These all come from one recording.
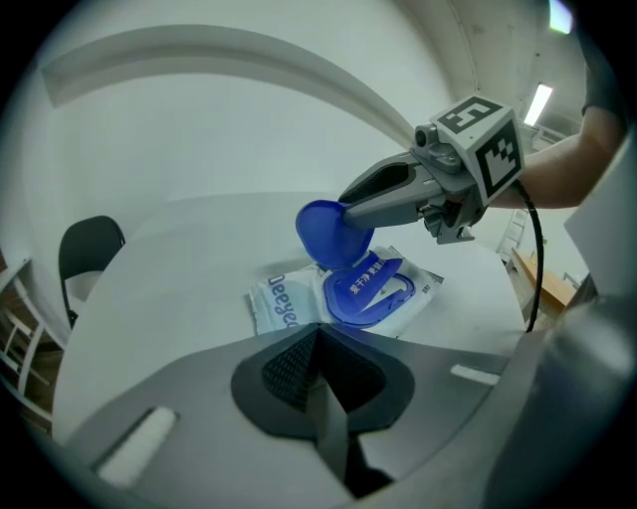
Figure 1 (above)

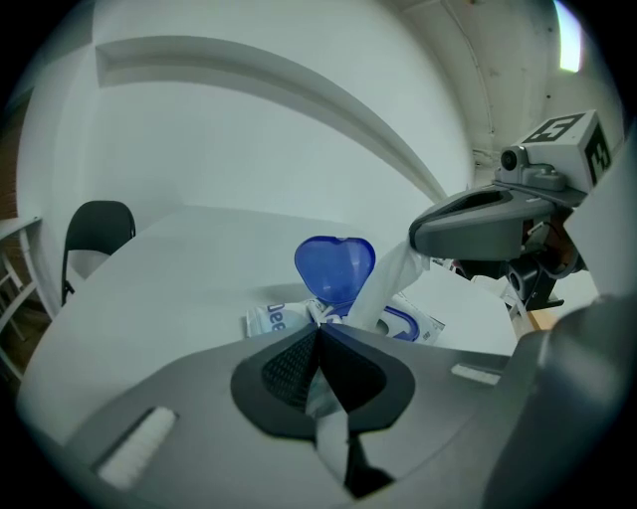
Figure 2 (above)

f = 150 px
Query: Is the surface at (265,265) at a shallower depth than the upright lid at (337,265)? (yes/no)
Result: No
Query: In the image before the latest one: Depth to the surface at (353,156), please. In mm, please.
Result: 967mm
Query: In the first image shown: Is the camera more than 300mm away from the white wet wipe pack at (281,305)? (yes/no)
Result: No
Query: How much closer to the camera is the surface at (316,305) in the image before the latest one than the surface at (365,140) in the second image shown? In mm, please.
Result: 733mm
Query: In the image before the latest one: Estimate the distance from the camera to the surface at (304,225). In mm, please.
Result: 143mm
